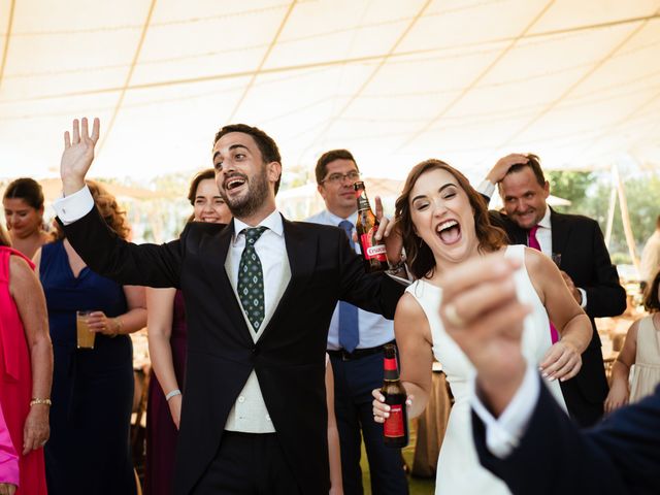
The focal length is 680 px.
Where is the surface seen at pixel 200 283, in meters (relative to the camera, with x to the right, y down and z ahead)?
(-0.43, 0.12, 2.24)

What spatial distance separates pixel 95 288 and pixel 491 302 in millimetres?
3026

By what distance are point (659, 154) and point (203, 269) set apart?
11421 millimetres

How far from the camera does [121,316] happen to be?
132 inches

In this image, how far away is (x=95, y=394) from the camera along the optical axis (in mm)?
3324

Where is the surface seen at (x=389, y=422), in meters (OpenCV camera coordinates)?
(0.17, 0.51, 1.98)

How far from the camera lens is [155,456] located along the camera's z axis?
10.2 feet

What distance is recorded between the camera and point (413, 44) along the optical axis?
5.89 meters

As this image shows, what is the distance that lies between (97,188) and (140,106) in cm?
304

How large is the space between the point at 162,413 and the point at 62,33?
2.71 m

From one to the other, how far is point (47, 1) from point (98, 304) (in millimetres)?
1930

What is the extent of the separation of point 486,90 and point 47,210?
1104 centimetres

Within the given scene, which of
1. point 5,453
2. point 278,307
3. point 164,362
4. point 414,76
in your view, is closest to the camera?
point 5,453

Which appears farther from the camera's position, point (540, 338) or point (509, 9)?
point (509, 9)

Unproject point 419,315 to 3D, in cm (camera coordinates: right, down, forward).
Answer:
(28, 22, 216)

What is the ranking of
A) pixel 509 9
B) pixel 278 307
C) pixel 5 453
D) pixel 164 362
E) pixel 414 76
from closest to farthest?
pixel 5 453
pixel 278 307
pixel 164 362
pixel 509 9
pixel 414 76

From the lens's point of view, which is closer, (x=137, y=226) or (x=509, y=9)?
(x=509, y=9)

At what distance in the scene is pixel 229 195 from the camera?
2367 millimetres

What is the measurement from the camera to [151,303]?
120 inches

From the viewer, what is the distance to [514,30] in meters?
5.94

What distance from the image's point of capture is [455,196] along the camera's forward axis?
225 cm

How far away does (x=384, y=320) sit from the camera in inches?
133
